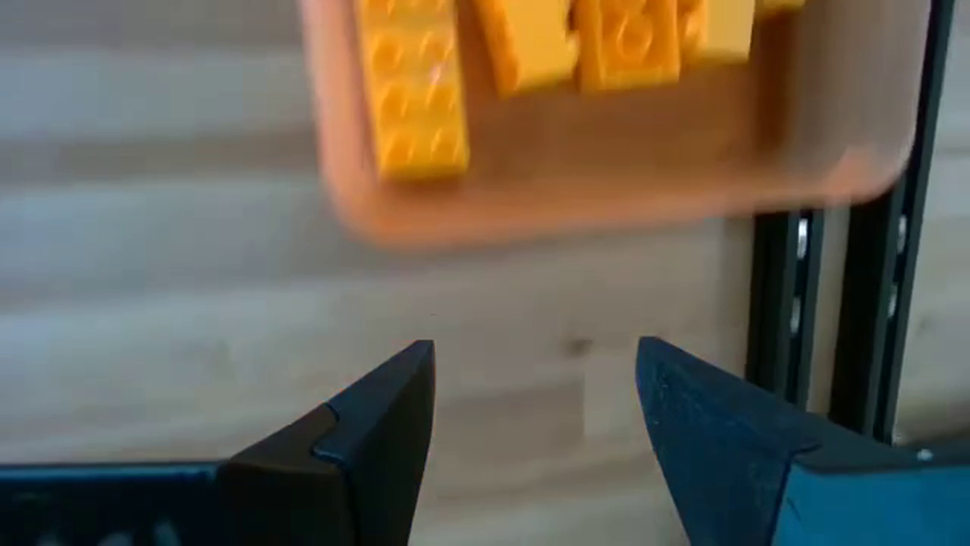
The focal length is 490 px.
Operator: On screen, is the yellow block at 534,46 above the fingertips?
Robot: Yes.
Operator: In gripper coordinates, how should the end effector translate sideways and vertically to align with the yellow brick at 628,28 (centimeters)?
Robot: The sideways and vertical offset from the gripper's axis to the yellow brick at 628,28 is 3.5 cm right and 7.5 cm up.
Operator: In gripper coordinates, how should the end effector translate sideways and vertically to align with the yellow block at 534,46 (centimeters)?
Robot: The gripper should go 0.3 cm right and 7.0 cm up.
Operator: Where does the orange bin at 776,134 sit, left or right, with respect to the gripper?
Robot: The answer is right.
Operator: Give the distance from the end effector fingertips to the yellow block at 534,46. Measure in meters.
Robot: The yellow block at 534,46 is 0.115 m away.
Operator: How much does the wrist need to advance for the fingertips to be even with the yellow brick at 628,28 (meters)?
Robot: Approximately 0.091 m.
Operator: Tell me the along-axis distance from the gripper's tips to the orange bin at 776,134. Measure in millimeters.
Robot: 131 mm forward.
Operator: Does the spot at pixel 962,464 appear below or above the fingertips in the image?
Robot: The spot at pixel 962,464 appears below the fingertips in the image.
